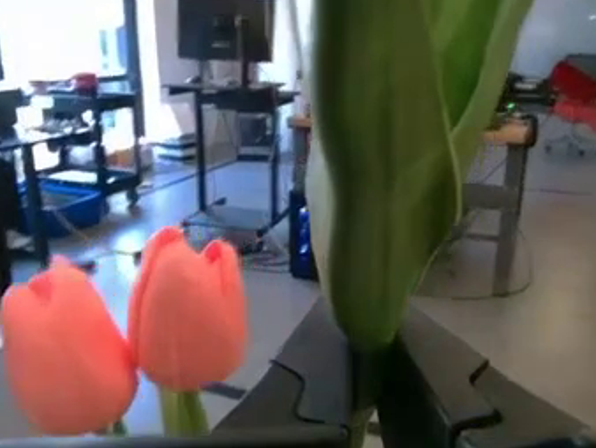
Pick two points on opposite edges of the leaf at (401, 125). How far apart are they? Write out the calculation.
Actual size ≈ 1.7 cm
Opposite edges: (316, 126), (448, 125)
Size in the image = √((448 − 316)² + (126 − 125)²) = 132 px
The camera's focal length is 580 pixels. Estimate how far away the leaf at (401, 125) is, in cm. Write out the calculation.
Depth = focal length × actual size ÷ size in the image = 580 × 1.7 ÷ 132 = 7.5 cm
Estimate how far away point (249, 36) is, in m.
3.224
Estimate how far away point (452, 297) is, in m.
3.075
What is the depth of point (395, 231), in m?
0.078
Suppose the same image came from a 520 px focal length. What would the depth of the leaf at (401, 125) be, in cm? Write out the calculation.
Depth = focal length × actual size ÷ size in the image = 520 × 1.7 ÷ 132 = 6.7 cm
